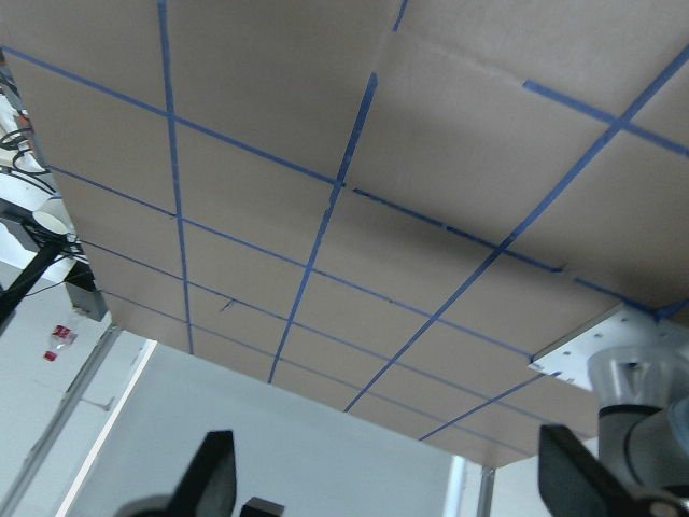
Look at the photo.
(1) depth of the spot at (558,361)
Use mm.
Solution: 859
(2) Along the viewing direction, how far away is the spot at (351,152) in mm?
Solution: 619
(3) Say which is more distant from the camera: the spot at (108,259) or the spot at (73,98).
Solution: spot at (108,259)
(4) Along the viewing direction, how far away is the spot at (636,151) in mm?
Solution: 504
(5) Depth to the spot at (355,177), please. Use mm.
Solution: 652
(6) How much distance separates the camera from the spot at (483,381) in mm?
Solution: 1035
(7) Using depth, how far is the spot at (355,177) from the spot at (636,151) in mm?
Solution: 318
